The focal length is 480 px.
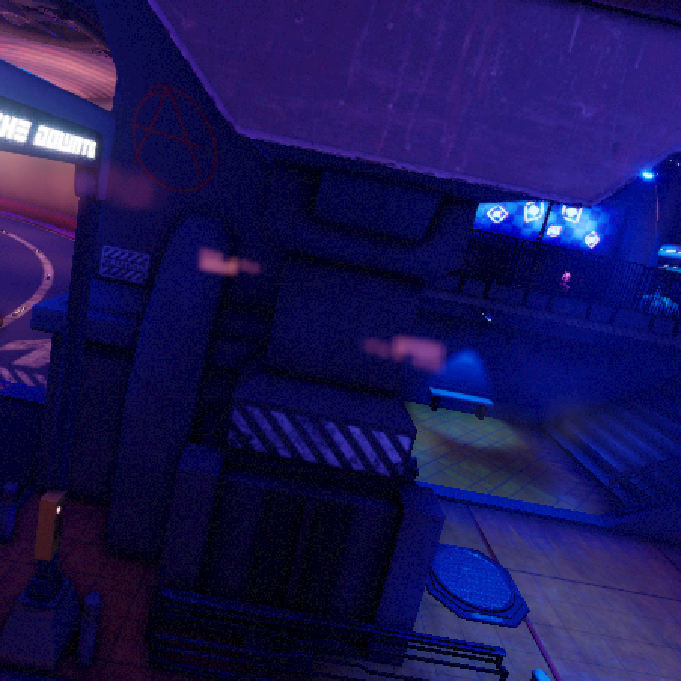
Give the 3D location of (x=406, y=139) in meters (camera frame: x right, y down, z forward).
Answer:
(0.55, -1.71, 4.01)

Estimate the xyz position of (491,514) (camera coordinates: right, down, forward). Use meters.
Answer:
(3.85, 4.42, 13.20)

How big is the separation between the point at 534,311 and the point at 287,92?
664 inches

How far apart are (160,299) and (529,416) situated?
1633 centimetres

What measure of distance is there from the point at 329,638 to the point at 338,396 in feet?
12.7

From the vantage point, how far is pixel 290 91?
383 centimetres

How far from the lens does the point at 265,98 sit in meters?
3.83

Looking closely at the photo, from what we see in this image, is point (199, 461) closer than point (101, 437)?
Yes

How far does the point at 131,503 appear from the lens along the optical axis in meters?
8.44

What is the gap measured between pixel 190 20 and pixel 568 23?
3066 mm

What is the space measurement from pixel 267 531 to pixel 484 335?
13646 mm

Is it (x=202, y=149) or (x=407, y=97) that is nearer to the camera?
(x=407, y=97)

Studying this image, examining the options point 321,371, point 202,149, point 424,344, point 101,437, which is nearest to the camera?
point 321,371

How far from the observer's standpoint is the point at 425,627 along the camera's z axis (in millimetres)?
9052

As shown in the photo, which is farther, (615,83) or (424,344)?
(424,344)

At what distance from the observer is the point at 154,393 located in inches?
313

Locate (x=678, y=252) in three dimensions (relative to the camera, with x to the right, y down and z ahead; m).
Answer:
(20.02, -5.40, 30.01)

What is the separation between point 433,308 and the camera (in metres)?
18.5

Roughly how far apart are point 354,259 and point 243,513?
4151 mm

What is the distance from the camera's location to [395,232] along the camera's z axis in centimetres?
682

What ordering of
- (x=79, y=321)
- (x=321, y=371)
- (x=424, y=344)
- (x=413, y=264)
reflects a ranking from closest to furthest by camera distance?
(x=79, y=321)
(x=413, y=264)
(x=321, y=371)
(x=424, y=344)

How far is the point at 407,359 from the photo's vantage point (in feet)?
62.4

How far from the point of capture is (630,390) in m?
20.0
